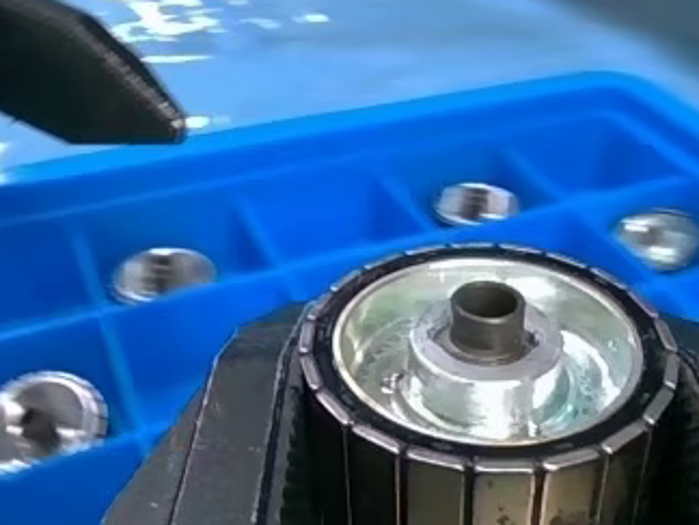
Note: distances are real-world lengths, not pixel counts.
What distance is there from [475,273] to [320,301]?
0.018 m

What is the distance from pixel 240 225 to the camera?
28.1 cm

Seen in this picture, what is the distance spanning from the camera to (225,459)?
6.8 centimetres

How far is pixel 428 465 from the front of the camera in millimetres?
70

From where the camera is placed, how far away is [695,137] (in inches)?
11.80

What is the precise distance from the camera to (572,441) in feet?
0.230

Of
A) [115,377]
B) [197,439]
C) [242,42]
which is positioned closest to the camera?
[197,439]

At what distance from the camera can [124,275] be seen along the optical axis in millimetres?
264

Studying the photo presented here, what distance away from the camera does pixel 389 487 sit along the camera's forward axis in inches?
2.87

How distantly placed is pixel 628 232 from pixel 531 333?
0.708 ft

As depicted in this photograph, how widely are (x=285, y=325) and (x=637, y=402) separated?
0.114 ft

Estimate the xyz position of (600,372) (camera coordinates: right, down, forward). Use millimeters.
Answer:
(24, 10, 80)

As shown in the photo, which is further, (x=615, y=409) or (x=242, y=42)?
(x=242, y=42)

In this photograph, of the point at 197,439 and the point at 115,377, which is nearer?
the point at 197,439

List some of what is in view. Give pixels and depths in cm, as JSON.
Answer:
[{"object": "metal rollers", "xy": [484, 415], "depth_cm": 7.4}]

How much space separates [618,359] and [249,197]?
0.214 metres

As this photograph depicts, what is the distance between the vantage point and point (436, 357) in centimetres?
7.9

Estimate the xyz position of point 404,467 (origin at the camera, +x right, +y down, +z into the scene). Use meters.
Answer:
(0.005, 0.017, 0.071)
